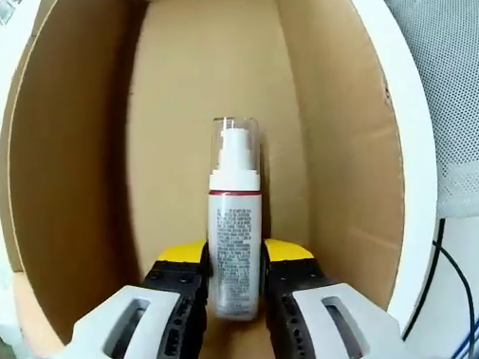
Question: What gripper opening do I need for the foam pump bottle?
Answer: 28 mm

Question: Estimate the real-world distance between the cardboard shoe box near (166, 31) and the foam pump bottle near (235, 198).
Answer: 149 mm

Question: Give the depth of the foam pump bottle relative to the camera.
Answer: 104 mm

